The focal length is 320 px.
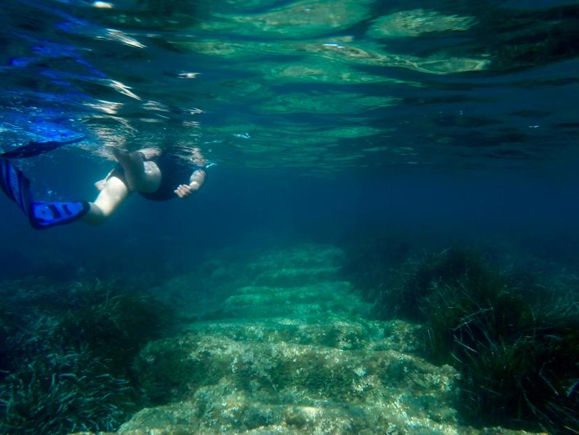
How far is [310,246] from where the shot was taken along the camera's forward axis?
27013mm

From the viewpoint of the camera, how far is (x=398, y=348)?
788 centimetres

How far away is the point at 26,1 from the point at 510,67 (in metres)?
12.9

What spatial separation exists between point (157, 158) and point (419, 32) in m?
9.63

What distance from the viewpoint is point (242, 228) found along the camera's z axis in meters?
54.4

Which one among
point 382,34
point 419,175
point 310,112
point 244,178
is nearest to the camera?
point 382,34

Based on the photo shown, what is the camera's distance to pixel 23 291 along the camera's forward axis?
15.8 m

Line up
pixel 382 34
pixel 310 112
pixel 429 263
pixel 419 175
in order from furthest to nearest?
pixel 419 175 > pixel 310 112 > pixel 429 263 > pixel 382 34

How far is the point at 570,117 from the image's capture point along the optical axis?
14045 mm

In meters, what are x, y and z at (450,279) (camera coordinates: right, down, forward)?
(4.97, 1.90, 9.74)

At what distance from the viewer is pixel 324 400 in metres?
5.86

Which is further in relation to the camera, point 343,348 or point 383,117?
point 383,117

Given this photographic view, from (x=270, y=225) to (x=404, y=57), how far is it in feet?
141

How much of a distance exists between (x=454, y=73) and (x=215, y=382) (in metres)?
11.3

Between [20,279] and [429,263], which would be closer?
[429,263]

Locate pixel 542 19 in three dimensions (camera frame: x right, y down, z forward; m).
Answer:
(5.87, -4.59, 7.30)

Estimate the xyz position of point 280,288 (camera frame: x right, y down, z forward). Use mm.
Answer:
(-478, 3675, 16466)

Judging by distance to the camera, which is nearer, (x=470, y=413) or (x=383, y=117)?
(x=470, y=413)

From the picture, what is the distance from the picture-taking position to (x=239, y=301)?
49.1 feet

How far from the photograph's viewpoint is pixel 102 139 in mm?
20035

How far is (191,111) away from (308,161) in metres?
17.5

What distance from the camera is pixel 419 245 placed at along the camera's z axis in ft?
69.4

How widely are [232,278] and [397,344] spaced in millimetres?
14414
